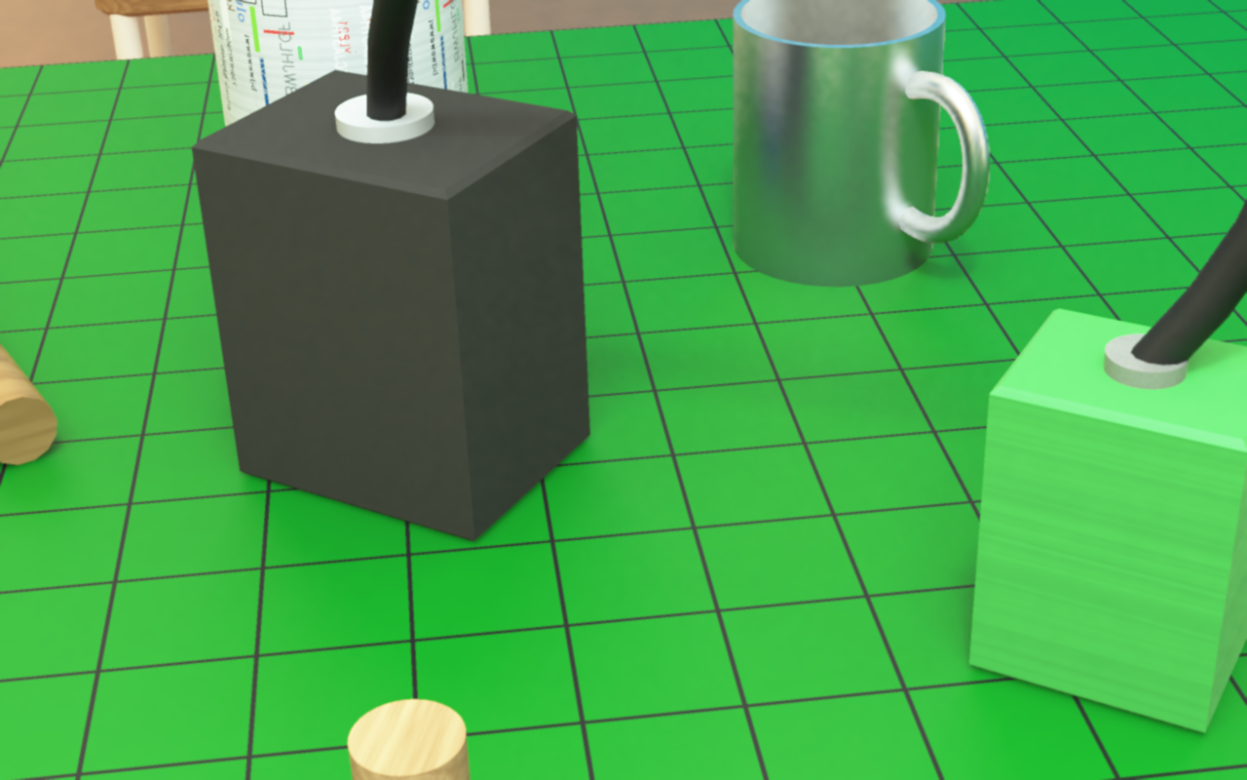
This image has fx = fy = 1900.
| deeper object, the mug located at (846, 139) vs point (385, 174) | mug located at (846, 139) |
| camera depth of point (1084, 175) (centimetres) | 83.1 |
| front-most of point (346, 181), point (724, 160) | point (346, 181) |
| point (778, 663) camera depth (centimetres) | 53.6 |
